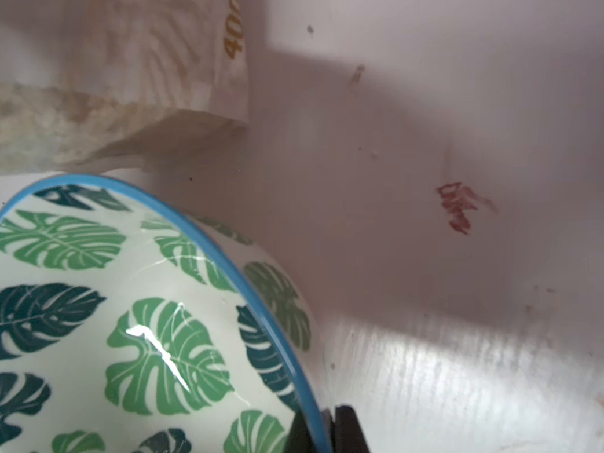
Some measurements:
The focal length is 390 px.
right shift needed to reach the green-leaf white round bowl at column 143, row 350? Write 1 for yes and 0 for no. 0
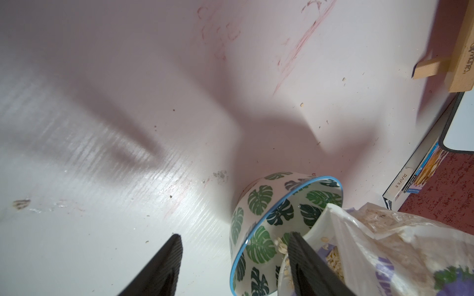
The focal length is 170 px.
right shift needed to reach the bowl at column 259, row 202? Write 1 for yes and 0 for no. 1
